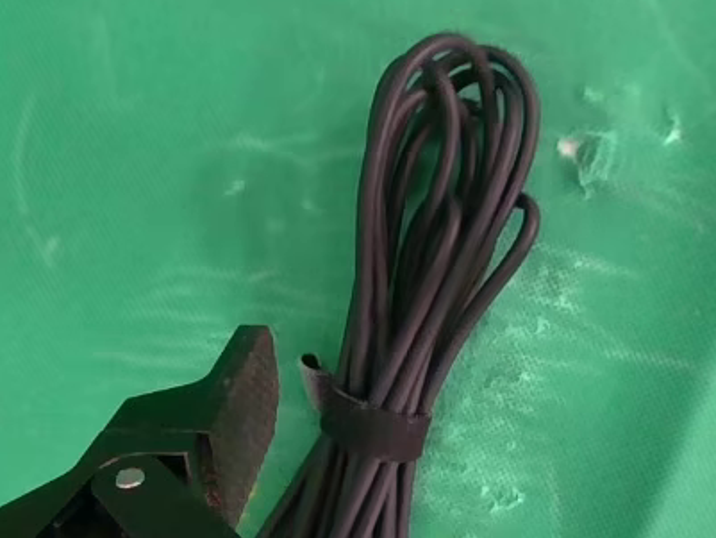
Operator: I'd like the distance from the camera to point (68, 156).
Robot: 20.5 cm
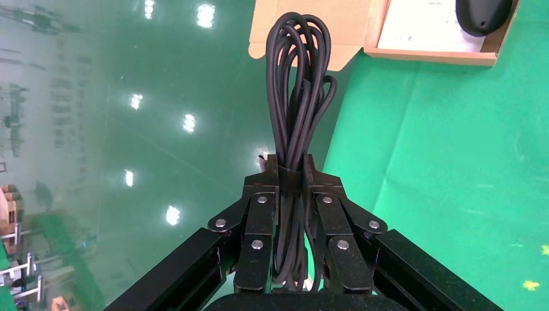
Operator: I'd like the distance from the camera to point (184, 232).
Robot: 83.6 cm
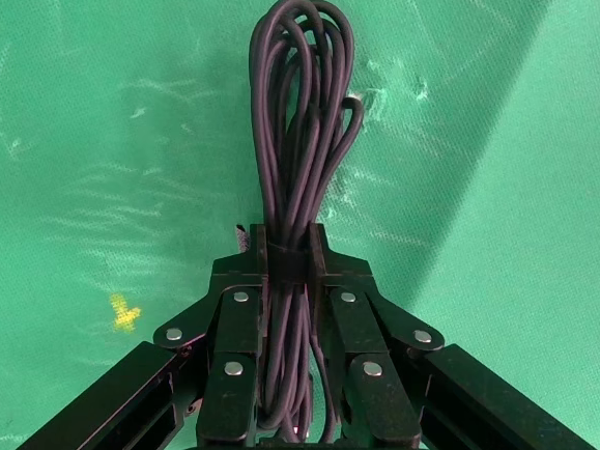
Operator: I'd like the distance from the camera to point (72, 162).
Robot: 16.6 cm
